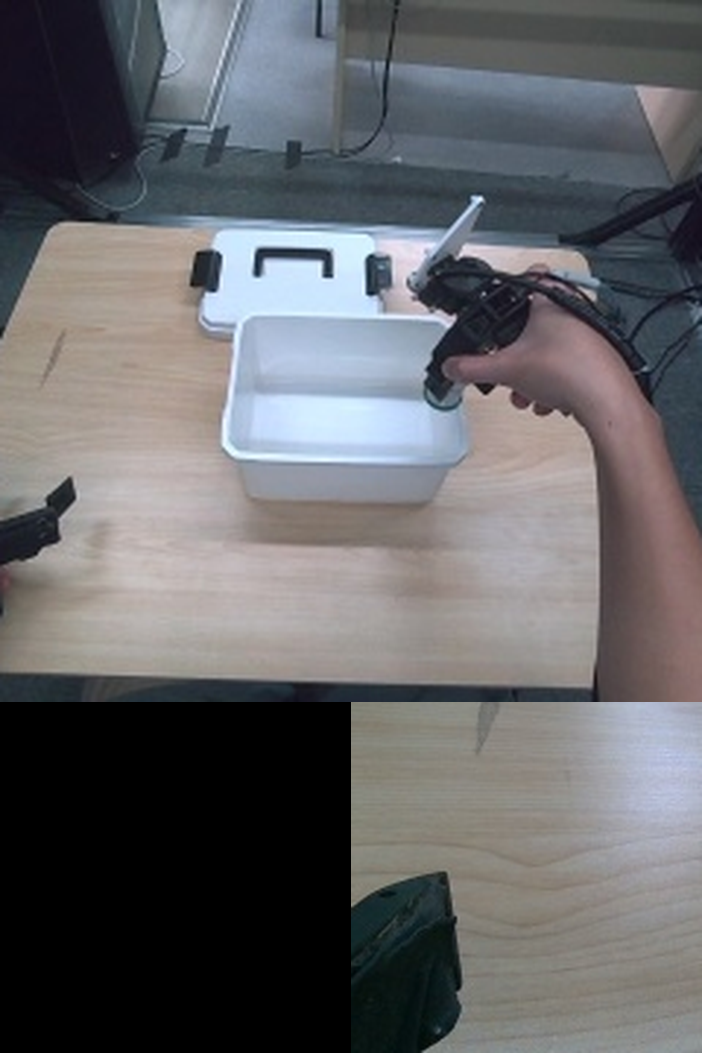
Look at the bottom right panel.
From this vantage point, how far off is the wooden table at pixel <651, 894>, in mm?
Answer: It's 171 mm away.
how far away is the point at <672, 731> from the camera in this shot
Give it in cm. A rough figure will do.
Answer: About 25 cm from the camera.
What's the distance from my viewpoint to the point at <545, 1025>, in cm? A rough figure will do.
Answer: 14 cm.
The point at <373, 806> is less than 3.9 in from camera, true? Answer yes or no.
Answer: no
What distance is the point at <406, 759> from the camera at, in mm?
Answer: Estimated at 230 mm.
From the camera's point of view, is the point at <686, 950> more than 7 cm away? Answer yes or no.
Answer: yes
